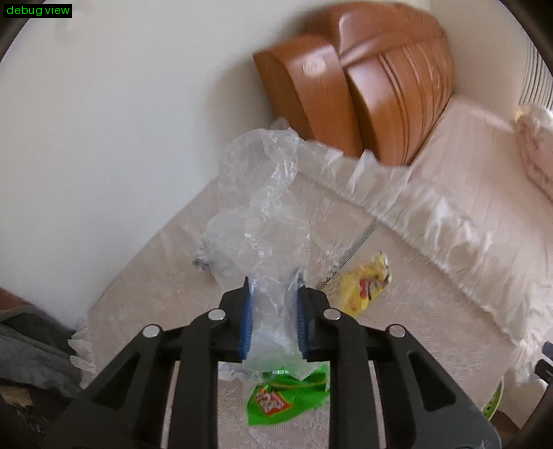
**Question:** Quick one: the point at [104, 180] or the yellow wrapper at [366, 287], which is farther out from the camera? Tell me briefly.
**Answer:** Looks like the point at [104, 180].

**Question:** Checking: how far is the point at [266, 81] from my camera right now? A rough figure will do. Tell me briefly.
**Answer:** About 314 millimetres from the camera.

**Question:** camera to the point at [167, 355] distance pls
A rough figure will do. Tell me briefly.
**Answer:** Maybe 60 millimetres.

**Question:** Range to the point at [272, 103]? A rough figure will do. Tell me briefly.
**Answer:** 358 millimetres, roughly.

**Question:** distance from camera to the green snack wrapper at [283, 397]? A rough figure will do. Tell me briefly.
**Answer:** It's 124 millimetres away.

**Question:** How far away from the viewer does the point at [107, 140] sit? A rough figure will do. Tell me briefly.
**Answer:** Its depth is about 243 millimetres.

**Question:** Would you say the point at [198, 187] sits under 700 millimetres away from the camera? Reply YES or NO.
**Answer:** YES

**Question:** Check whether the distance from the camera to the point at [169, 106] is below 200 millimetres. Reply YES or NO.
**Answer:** NO

